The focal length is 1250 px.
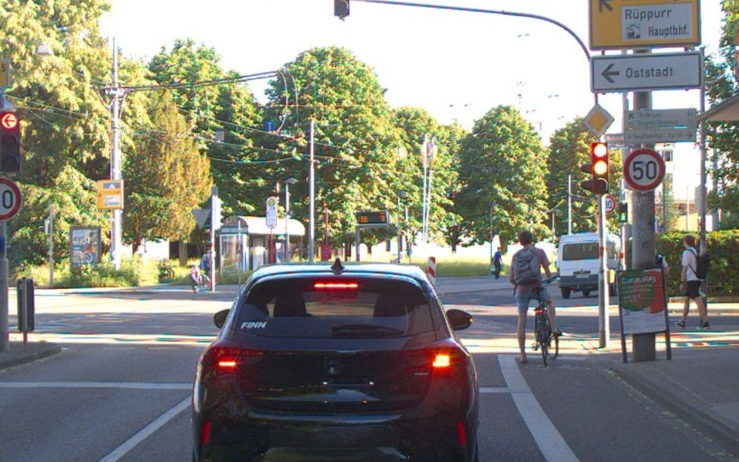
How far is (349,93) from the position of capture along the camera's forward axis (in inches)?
2949

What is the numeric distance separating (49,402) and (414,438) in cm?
667

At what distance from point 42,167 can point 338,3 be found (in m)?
42.9

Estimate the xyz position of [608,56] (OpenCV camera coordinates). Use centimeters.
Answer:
(336, -235, 1759)

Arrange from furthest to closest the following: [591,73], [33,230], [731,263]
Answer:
[33,230], [731,263], [591,73]

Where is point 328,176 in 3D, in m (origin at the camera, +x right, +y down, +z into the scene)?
(-2.48, -3.20, 76.87)

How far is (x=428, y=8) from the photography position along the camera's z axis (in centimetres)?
2090

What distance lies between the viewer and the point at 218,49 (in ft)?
255

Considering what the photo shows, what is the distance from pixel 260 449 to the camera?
22.8ft

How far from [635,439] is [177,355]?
934 centimetres

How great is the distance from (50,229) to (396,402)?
54.8m

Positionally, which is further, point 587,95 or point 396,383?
point 587,95

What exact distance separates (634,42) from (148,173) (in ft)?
161

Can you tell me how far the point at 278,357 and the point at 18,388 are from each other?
25.8ft

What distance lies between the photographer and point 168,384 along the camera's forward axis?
46.9 feet

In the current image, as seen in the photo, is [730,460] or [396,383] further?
[730,460]

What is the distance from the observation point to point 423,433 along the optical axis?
22.5 ft

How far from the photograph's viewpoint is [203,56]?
3032 inches

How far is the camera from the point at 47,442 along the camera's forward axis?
32.9ft

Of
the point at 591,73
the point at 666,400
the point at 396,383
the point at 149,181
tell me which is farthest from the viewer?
the point at 149,181

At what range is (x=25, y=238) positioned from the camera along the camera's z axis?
59.7 m

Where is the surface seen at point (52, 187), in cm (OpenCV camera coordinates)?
(-1560, -205, 6176)

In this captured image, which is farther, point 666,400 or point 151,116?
point 151,116
